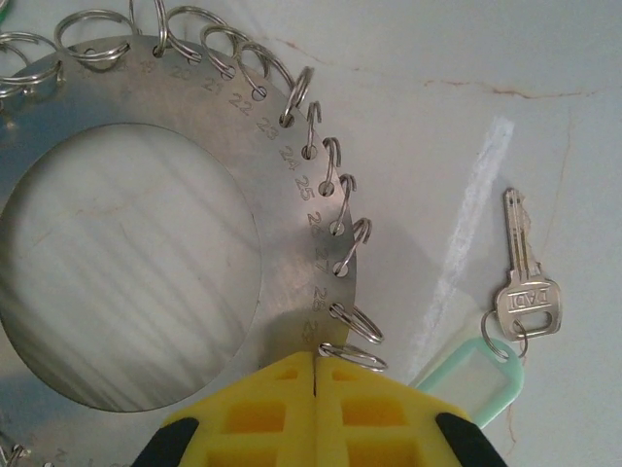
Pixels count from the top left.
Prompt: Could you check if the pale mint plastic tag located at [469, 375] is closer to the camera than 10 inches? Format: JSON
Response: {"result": true}

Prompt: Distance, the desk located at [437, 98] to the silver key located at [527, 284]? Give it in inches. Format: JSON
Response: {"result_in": 2.8}

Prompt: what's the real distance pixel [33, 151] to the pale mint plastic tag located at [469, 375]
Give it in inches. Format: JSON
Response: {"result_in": 6.4}

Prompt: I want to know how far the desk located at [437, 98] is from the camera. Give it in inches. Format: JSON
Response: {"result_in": 5.1}

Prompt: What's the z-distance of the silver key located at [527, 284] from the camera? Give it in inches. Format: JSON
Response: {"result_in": 5.2}

